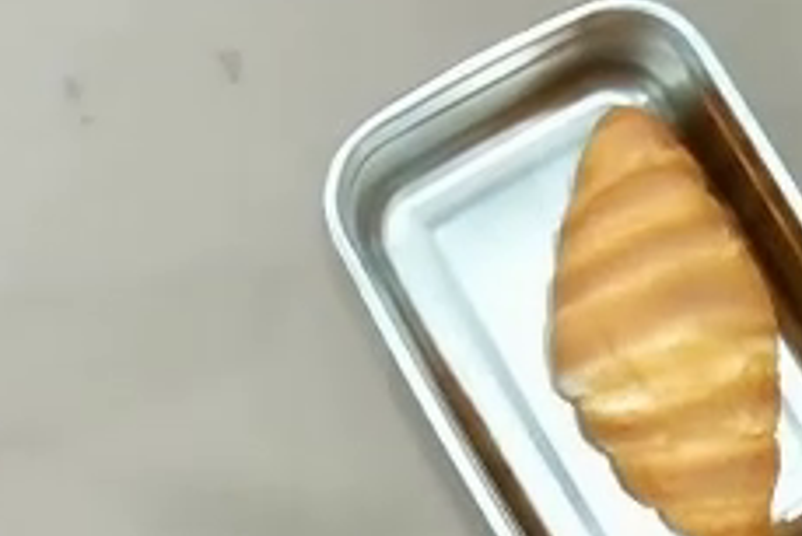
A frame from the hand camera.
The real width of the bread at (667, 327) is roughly 6.8 cm.
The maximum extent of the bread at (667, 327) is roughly 12.4 cm.
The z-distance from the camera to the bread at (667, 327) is 37.6 cm.
